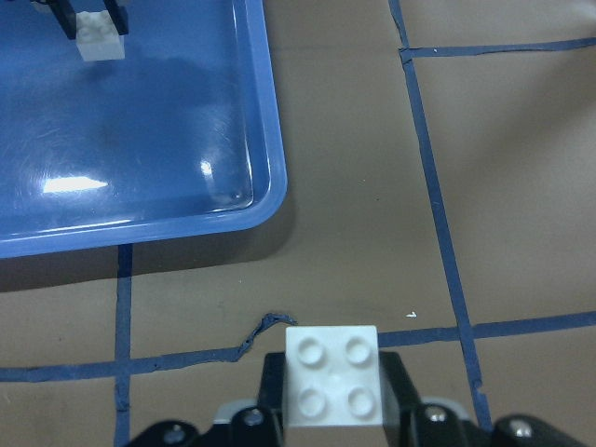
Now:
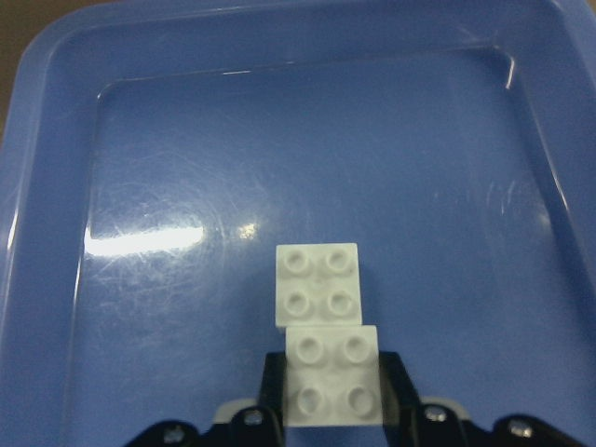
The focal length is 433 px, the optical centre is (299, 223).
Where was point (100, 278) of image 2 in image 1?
out of view
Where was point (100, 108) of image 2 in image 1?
out of view
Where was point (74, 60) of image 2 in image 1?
out of view
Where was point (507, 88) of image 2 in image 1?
out of view
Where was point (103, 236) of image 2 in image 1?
out of view
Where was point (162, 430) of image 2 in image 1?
on the gripper
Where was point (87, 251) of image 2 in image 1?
out of view
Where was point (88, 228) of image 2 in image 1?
out of view
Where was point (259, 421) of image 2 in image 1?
on the gripper
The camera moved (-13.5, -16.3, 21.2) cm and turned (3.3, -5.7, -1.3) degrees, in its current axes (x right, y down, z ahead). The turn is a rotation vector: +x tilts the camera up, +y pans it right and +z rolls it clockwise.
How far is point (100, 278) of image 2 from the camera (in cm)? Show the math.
Match in image 1: out of view, so can't triangulate
Estimated depth ≈ 18.9 cm
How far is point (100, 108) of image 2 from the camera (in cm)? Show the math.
Match in image 1: out of view, so can't triangulate
Estimated depth ≈ 22.3 cm
